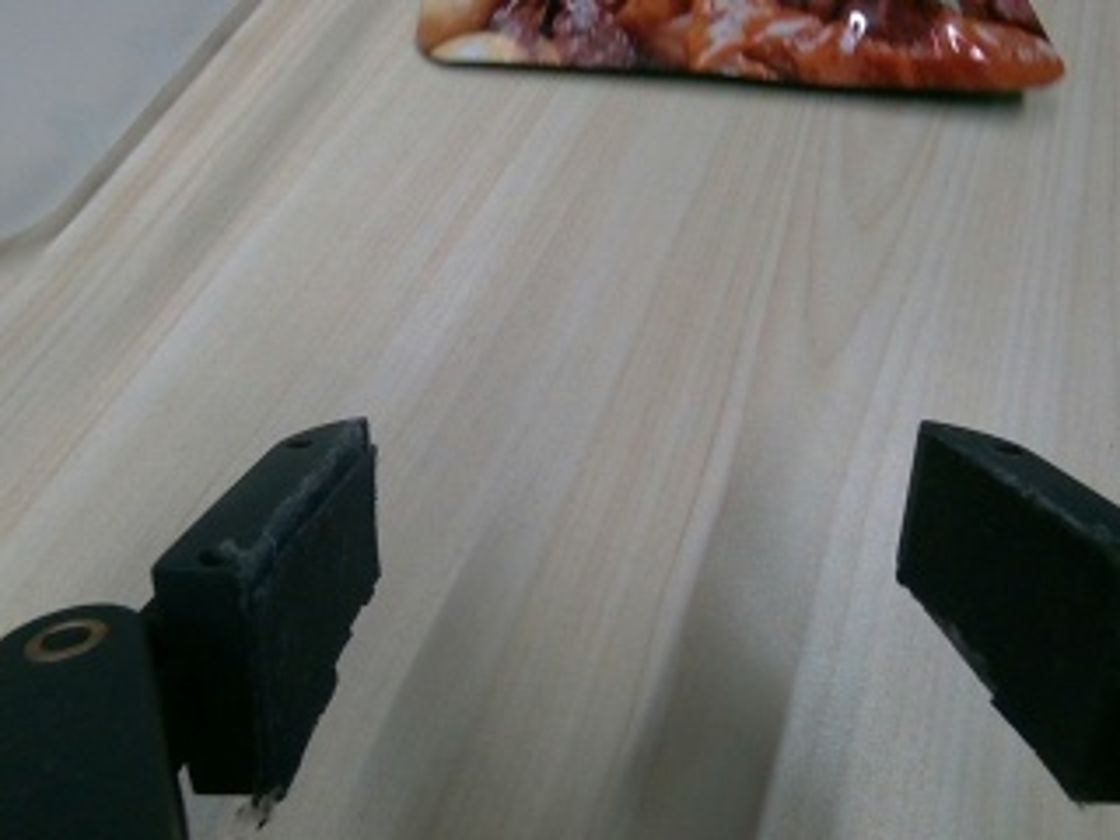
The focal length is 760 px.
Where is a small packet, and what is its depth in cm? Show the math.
Location: (904, 43)
Edges: (421, 45), (1048, 45)
Apparent size = 1048 - 421 = 627 px
Real size ≈ 15.7 cm
Distance = focal length · real size / apparent size = 760 · 15.7 / 627 = 19.0 cm
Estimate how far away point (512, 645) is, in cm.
12.4
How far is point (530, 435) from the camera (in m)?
0.142
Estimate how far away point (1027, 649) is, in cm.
7.6
